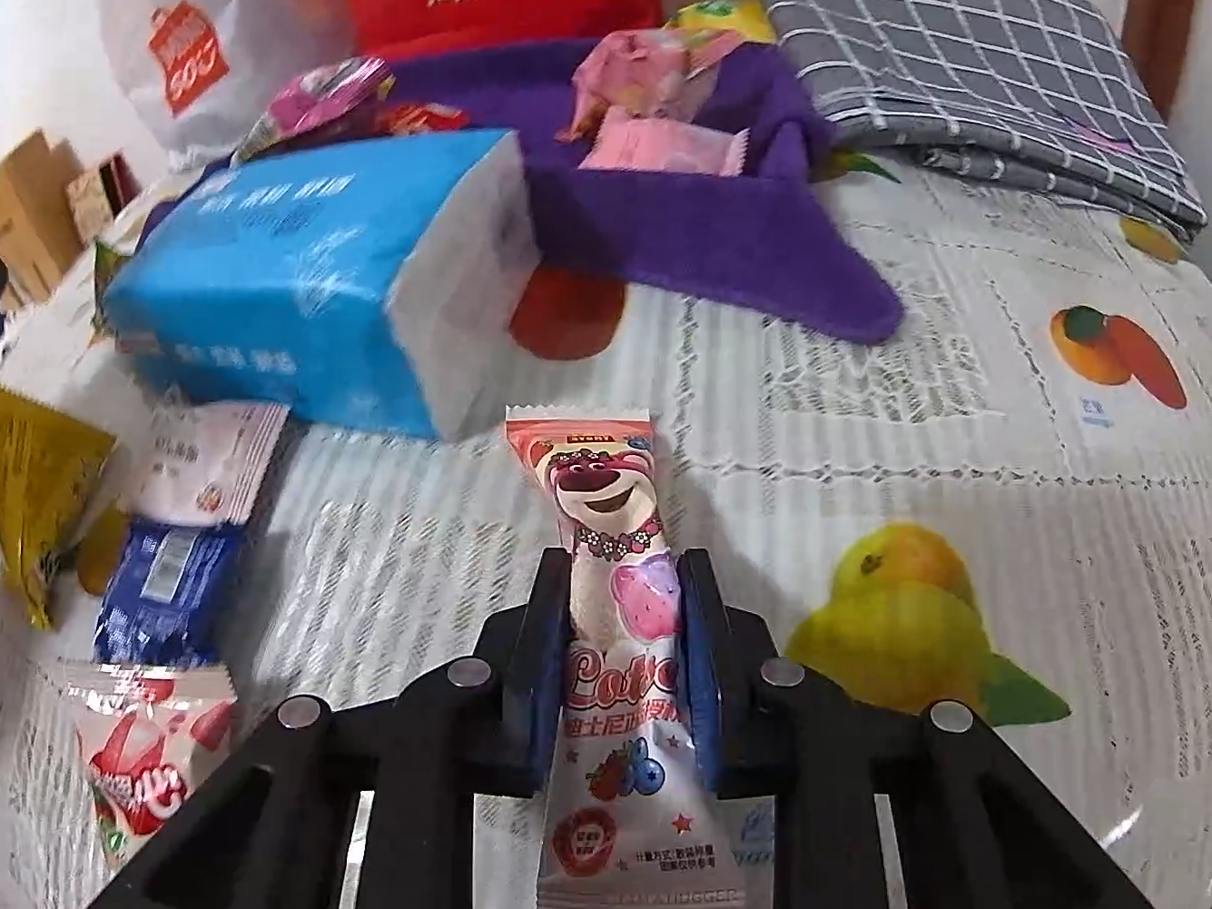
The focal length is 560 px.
If a cover slid in from the right edge of the image, would the blue tissue pack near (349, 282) be hidden after or before the long pink bear-print snack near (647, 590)?
Answer:
after
Spin the picture a full turn in its own plane. Which side of the long pink bear-print snack is the blue tissue pack on then, left or right?
Answer:
left
After exchanging the positions of the blue tissue pack and the pink bear-printed candy packet near (637, 848), would the camera see the pink bear-printed candy packet near (637, 848) as the more distant of the two?
Answer:
yes
With equal real widths, which would appear narrower in the image: the blue tissue pack or the pink bear-printed candy packet near (637, 848)?
Answer:
the blue tissue pack
For someone behind the camera facing the same way, is the grey checked cloth near (1000, 78) on their right-hand side?
Answer:
yes
